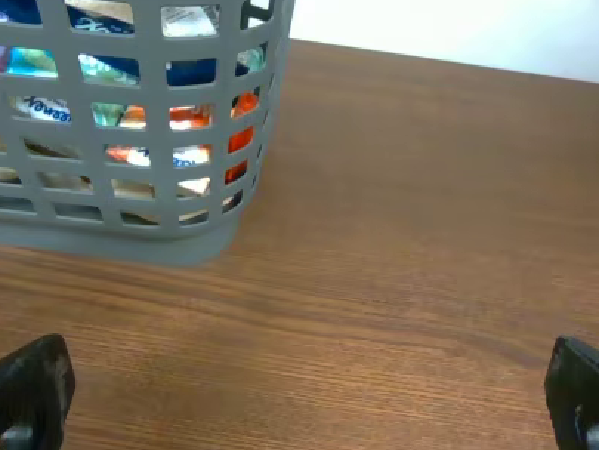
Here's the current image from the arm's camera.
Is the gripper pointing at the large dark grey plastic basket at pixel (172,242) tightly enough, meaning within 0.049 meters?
No.
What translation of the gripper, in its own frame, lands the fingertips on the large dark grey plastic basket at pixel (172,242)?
Left 0.084 meters, down 0.080 meters, forward 0.174 meters.
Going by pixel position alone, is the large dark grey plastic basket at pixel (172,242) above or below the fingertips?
Above.
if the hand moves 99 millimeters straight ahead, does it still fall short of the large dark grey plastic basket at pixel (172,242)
Yes.
